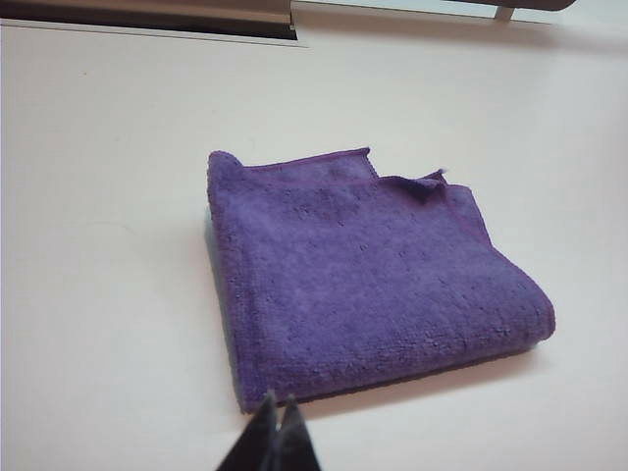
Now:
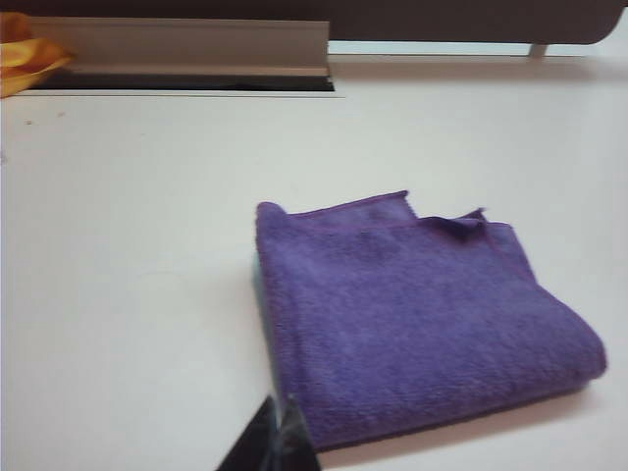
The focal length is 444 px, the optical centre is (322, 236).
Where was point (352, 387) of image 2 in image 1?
[306, 344]
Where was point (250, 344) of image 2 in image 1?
[201, 301]
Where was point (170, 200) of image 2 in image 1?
[114, 146]
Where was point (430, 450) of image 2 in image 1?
[381, 406]
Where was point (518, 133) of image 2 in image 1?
[481, 97]
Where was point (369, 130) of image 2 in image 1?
[332, 84]
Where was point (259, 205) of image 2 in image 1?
[212, 154]
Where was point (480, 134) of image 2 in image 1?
[444, 96]
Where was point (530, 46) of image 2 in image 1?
[497, 8]
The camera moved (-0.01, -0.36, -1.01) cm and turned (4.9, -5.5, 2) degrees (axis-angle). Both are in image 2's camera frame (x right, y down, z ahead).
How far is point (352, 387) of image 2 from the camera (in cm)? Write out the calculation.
Match in image 1: (306, 344)
Lens distortion: small
Without the rotation = (306, 344) rotated by (-4.9, 5.5, -2) degrees = (353, 385)
Shift in y = 385 − 387 = -2 px, too small to triangulate
Depth by eye ≈ 19.9 cm
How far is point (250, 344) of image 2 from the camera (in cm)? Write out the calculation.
Match in image 1: (201, 301)
Lens distortion: small
Without the rotation = (201, 301) rotated by (-4.9, 5.5, -2) degrees = (247, 342)
Shift in x = 247 − 250 = -3 px, too small to triangulate
Depth by eye ≈ 24.0 cm
